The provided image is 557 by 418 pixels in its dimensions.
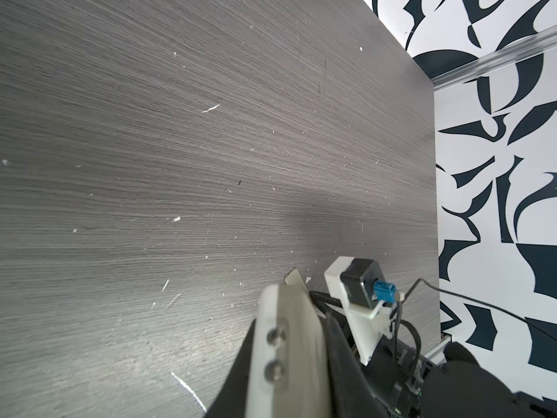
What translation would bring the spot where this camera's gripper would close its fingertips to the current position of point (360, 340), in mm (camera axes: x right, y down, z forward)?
(78, 75, 139)

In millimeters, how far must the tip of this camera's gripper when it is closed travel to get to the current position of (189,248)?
171

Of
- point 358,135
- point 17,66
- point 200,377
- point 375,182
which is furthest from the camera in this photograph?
point 375,182

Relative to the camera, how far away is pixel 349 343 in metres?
0.248

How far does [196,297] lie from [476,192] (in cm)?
76.4

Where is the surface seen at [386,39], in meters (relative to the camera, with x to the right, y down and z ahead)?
(0.247, -0.363, 0.507)

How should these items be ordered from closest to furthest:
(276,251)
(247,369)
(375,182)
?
1. (247,369)
2. (276,251)
3. (375,182)

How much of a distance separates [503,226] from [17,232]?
87.2 cm

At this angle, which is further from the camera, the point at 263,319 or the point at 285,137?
the point at 285,137

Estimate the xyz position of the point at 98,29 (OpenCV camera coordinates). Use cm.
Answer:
(-15.1, -14.1, 20.0)

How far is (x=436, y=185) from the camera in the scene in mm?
657

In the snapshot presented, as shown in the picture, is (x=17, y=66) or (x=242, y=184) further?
(x=242, y=184)

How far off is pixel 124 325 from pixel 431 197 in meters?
0.704

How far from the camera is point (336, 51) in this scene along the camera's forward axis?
0.394m

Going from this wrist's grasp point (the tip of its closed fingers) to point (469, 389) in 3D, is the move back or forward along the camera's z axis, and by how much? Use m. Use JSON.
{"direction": "forward", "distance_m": 0.052}

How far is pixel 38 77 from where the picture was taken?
0.179 m

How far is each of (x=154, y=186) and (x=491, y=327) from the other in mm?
824

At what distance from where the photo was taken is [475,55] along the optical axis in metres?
0.616

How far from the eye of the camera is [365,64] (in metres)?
0.449

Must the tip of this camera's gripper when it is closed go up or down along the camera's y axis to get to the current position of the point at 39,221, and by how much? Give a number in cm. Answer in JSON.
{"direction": "up", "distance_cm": 3.9}

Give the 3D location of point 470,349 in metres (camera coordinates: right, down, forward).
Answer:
(0.526, 0.357, 0.622)

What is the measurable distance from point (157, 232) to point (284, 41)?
0.288 m

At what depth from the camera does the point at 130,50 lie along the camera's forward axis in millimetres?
213

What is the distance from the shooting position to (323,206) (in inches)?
14.18

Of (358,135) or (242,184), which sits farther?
(358,135)

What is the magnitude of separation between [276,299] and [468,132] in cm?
84.8

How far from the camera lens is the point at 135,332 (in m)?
0.212
